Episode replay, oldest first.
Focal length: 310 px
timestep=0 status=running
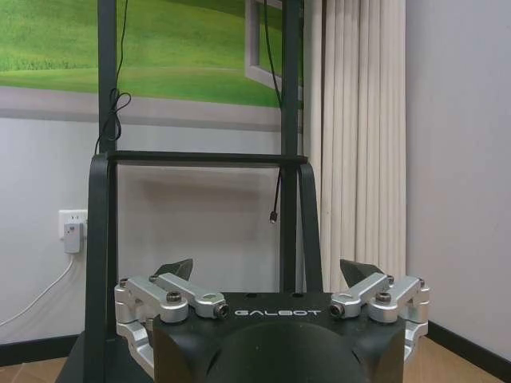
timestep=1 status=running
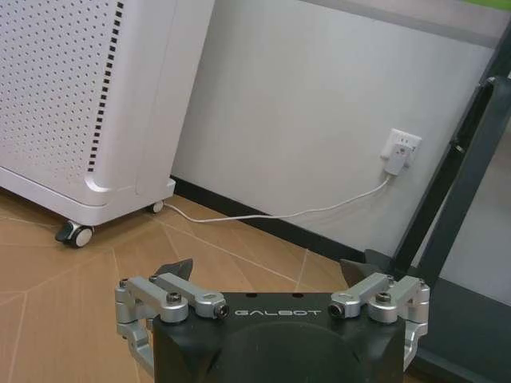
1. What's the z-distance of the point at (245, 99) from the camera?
0.977 metres
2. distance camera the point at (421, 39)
0.816 metres
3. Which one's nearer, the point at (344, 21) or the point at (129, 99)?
the point at (129, 99)
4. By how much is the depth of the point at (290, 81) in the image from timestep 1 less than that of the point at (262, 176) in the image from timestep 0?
0.153 metres
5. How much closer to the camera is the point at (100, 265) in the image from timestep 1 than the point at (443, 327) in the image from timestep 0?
0.383 metres
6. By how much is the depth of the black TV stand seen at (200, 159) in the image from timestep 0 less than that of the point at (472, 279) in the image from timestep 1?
0.180 metres
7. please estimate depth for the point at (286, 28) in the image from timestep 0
0.935 metres
